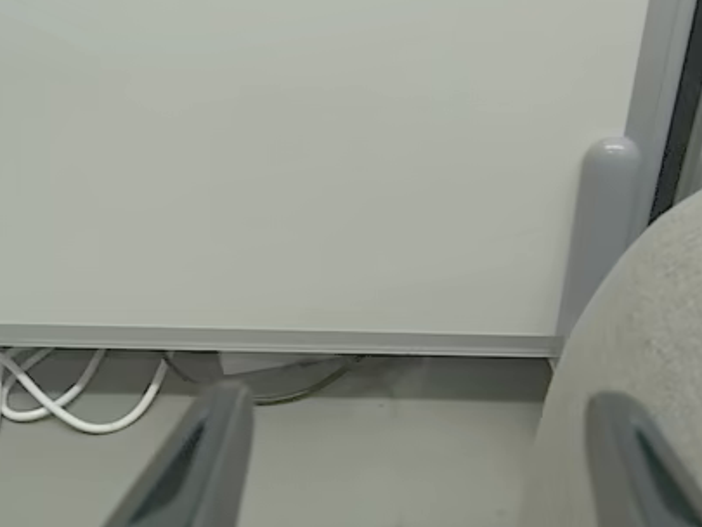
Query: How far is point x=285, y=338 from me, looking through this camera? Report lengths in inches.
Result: 25.8 inches
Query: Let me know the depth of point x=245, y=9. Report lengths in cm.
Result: 53.8 centimeters
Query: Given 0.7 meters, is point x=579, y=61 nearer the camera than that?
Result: yes
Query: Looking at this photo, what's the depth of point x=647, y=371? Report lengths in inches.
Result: 9.2 inches
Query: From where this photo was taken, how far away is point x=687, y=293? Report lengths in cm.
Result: 24.0 centimeters
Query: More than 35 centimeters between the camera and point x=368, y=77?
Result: yes
